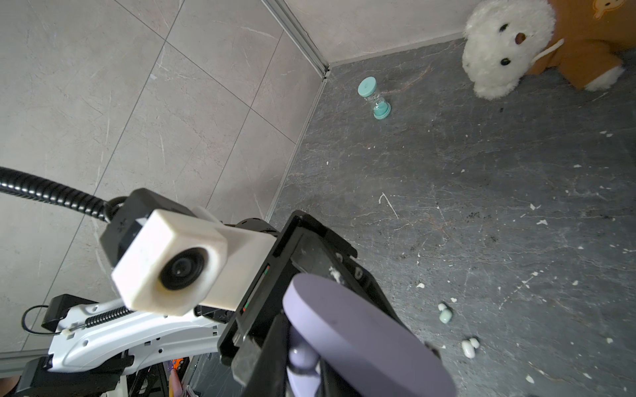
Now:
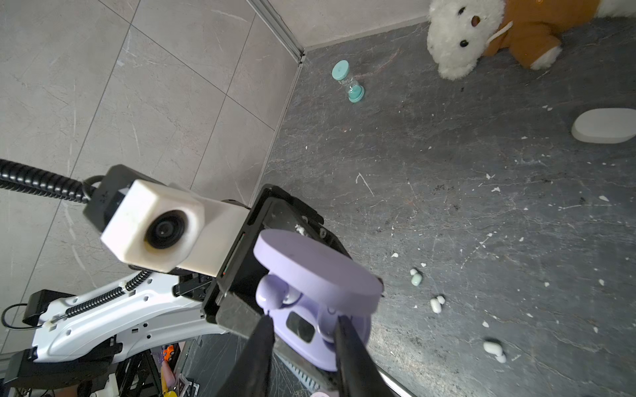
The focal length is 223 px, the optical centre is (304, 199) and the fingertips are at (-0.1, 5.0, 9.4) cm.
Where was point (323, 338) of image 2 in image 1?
out of view
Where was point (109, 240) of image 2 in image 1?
[119, 279]
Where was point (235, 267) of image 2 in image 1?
[257, 306]
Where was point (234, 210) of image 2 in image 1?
[259, 240]
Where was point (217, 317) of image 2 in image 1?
[233, 365]
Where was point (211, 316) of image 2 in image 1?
[227, 358]
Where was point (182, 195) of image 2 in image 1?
[204, 227]
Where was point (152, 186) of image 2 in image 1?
[171, 218]
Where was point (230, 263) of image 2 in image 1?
[251, 298]
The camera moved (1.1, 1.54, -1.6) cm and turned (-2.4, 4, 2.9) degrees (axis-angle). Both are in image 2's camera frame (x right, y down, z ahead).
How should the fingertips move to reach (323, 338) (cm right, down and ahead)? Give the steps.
Match in image 1: out of view, so can't triangulate
Depth ≈ 9.2 cm
Right of the camera ≈ 0.8 cm
Down from the camera ≈ 5.4 cm
Offset = (right, down, depth) − fingertips = (0.8, 5.4, 9.2) − (-0.1, 5.0, 9.4) = (0.9, 0.4, -0.2) cm
Between the fingers? yes
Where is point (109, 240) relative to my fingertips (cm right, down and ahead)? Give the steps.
Match in image 1: (119, 279)
Lens distortion: small
Without the rotation = (119, 279) rotated by (2.4, -4, -2.9) degrees = (99, 283)
Disparity in y = 283 − 240 = 43 px
Pixels from centre = 283 − 199 = 84 px
Depth = (focal length × move down − pixels from centre × move ahead) / disparity = (223 × 1.54 − 84 × (-1.6)) / 43 = (343.42 − (-134.4)) / 43 = 477.82 / 43 = 11.1 cm
Right of the camera = (x − centre x) × depth / focal length = (109 − 304) × 11.1 / 223 = -9.7 cm
Down from the camera = (y − centre y) × depth / focal length = (240 − 199) × 11.1 / 223 = 2.0 cm
Offset = (right, down, depth) − fingertips = (-9.7, 2.0, 11.1) − (-0.1, 5.0, 9.4) = (-9.6, -3.0, 1.7) cm
Between the fingers? no
